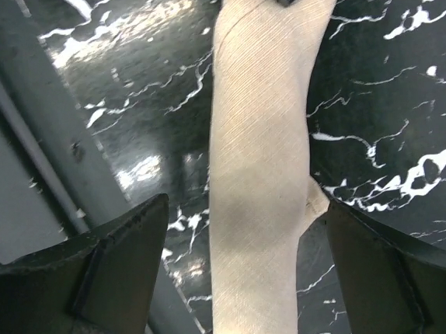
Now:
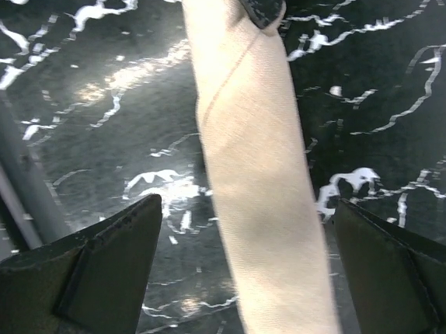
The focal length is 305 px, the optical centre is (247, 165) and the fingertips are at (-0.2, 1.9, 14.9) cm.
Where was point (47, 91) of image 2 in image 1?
[116, 69]
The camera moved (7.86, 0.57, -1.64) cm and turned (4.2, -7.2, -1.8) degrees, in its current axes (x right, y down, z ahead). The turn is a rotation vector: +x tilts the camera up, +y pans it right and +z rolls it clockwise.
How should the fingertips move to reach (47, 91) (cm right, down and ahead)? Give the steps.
Match in image 1: (116, 69)
Lens distortion: small
With the camera's turn undone = (116, 69) rotated by (-4.2, 7.2, 1.8) degrees = (164, 93)
Parallax in x = 164 - 47 = 117 px
Pixels from centre = 164 - 247 = -83 px
Depth = (focal length * move right - pixels from centre * move ahead) / parallax = (305 * 7.86 - (-83) * (-1.64)) / 117 = (2397.3 - 136.12) / 117 = 2261.18 / 117 = 19.3 cm
Right of the camera ≈ -12.8 cm
Down from the camera ≈ -4.8 cm
From the fingertips = (right, down, depth) - fingertips = (-12.8, -4.8, 19.3) - (-0.2, 1.9, 14.9) = (-12.6, -6.7, 4.4) cm
Would the fingertips close on that exact spot? no
